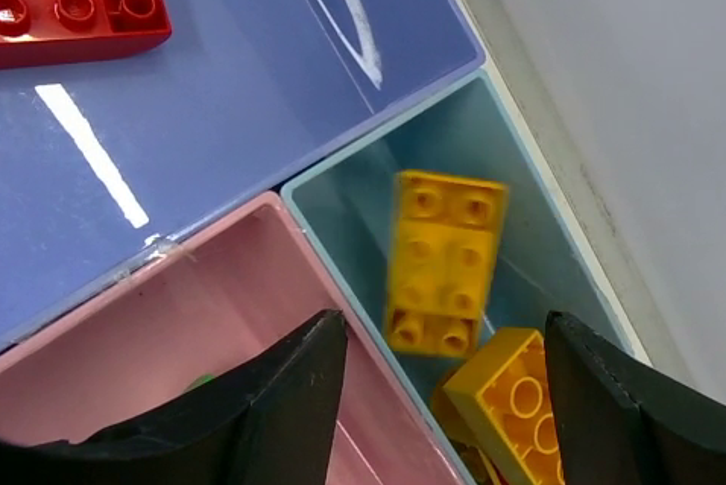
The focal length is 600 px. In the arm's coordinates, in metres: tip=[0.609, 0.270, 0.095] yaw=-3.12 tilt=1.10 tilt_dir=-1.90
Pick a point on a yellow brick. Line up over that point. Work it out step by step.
Yellow brick: at (445, 260)
Spot straight below the gripper: (323, 323)
Gap right in the picture: about 0.015 m
Gap up in the picture: about 0.018 m
Picture right, in the arm's axes = (cos(yaw), sin(yaw)) = (cos(-3.12), sin(-3.12)) = (-1.000, -0.022)
Picture up, in the arm's axes = (-sin(yaw), cos(yaw)) = (0.022, -1.000)
Move = gap right * picture right + gap up * picture up = 0.015 * (-1.000, -0.022) + 0.018 * (0.022, -1.000) = (-0.015, -0.018) m
New position = tip + move = (0.609, 0.270) + (-0.015, -0.018) = (0.594, 0.252) m
Length of the move = sqrt((-0.015)^2 + (-0.018)^2) = 0.023 m
Lined up before moving (within 0.02 m)? 0.023 >= 0.02, so no
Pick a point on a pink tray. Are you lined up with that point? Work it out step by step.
Pink tray: at (145, 333)
Spot straight below the gripper: (323, 323)
Gap right in the picture: about -0.058 m
Gap up in the picture: about -0.004 m
Picture right, in the arm's axes = (cos(yaw), sin(yaw)) = (cos(-3.12), sin(-3.12)) = (-1.000, -0.022)
Picture up, in the arm's axes = (-sin(yaw), cos(yaw)) = (0.022, -1.000)
Move = gap right * picture right + gap up * picture up = -0.058 * (-1.000, -0.022) + (-0.004) * (0.022, -1.000) = (0.058, 0.005) m
New position = tip + move = (0.609, 0.270) + (0.058, 0.005) = (0.667, 0.275) m
Length of the move = sqrt(0.058^2 + 0.005^2) = 0.058 m
Lined up (within 0.02 m)? 0.058 >= 0.02, so no
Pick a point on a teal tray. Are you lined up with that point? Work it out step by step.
Teal tray: at (350, 227)
Spot straight below the gripper: (323, 323)
Gap right in the picture: about 0.009 m
Gap up in the picture: about 0.035 m
Picture right, in the arm's axes = (cos(yaw), sin(yaw)) = (cos(-3.12), sin(-3.12)) = (-1.000, -0.022)
Picture up, in the arm's axes = (-sin(yaw), cos(yaw)) = (0.022, -1.000)
Move = gap right * picture right + gap up * picture up = 0.009 * (-1.000, -0.022) + 0.035 * (0.022, -1.000) = (-0.008, -0.035) m
New position = tip + move = (0.609, 0.270) + (-0.008, -0.035) = (0.601, 0.235) m
Length of the move = sqrt((-0.008)^2 + (-0.035)^2) = 0.036 m
Lined up (within 0.02 m)? 0.036 >= 0.02, so no
